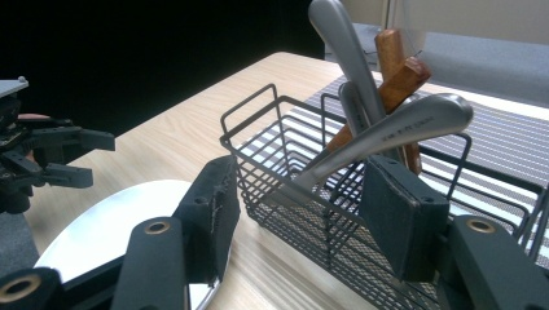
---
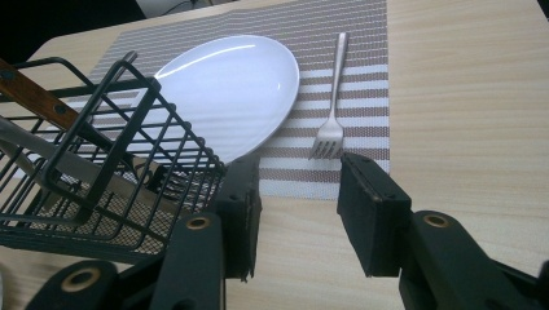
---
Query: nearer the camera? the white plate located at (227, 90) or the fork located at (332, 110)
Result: The fork.
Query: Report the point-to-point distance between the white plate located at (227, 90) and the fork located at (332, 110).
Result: 0.125m.
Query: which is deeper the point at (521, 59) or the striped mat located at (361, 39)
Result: The striped mat located at (361, 39).
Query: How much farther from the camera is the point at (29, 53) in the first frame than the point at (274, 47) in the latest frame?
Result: 0.570m.
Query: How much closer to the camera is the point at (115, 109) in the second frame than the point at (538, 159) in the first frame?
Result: 0.164m.
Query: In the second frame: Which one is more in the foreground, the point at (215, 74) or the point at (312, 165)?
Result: The point at (312, 165).
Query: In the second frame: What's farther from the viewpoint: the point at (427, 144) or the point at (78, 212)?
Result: The point at (427, 144).
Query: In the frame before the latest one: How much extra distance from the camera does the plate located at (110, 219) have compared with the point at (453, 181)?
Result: 0.157m.
